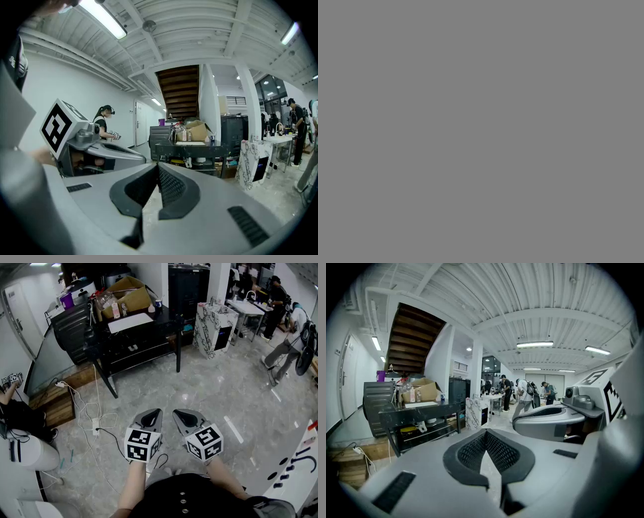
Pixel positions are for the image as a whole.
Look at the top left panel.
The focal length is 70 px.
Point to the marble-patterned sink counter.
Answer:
[250, 167]

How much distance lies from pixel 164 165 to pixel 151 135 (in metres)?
1.665

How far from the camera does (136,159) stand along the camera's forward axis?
0.119 m

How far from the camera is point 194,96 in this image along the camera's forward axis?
8.374 ft

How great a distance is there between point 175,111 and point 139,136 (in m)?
2.010

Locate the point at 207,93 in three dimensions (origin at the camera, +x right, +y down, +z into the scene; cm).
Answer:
(132.8, -89.1, 178.4)

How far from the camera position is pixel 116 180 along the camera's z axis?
0.179ft

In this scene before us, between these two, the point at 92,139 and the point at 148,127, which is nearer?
the point at 92,139

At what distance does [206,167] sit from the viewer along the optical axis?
115.1cm

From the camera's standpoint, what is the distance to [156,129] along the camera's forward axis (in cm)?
169.6

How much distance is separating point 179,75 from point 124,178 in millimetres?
2619

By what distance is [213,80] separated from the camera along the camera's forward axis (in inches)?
53.81

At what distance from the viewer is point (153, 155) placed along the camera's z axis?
172.3 centimetres

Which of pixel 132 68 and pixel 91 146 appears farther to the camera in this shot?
pixel 132 68

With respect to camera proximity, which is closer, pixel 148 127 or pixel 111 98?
pixel 111 98

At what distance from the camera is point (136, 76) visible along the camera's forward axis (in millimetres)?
2084

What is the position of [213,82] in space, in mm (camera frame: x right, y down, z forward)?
(1241, -993, 1370)

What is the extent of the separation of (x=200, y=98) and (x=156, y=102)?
7.386ft
